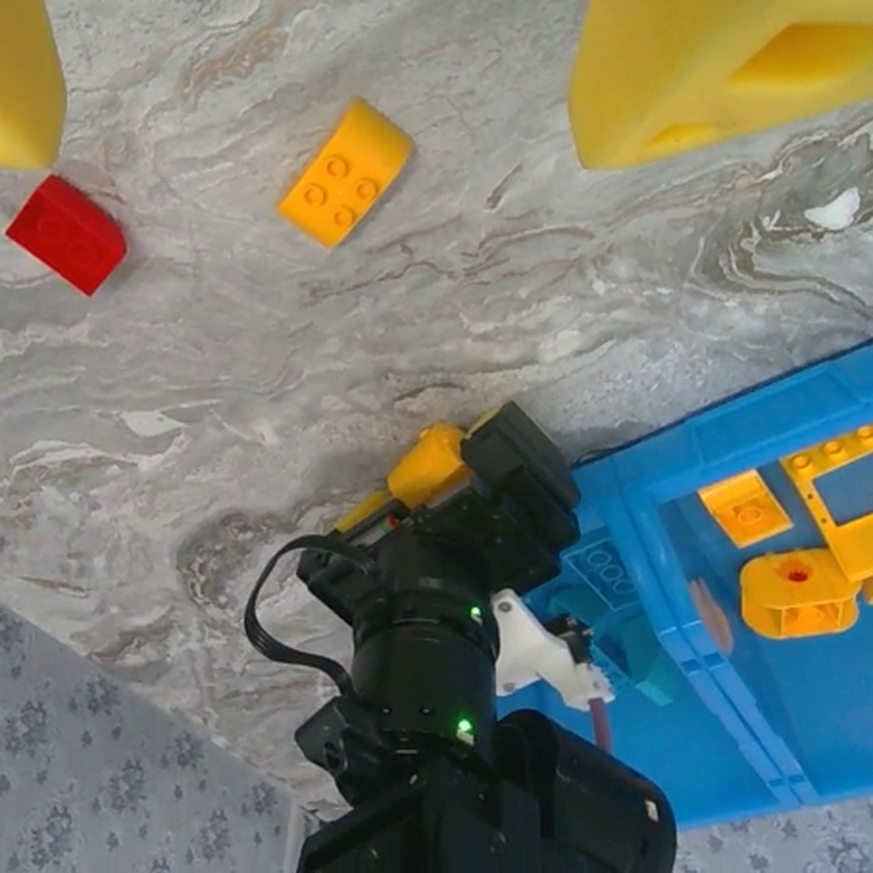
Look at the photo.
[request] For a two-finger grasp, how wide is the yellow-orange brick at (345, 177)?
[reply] 3.2 cm.
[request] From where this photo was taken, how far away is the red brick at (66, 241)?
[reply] 34.7 cm.
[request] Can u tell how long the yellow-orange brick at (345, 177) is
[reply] 6.0 cm.
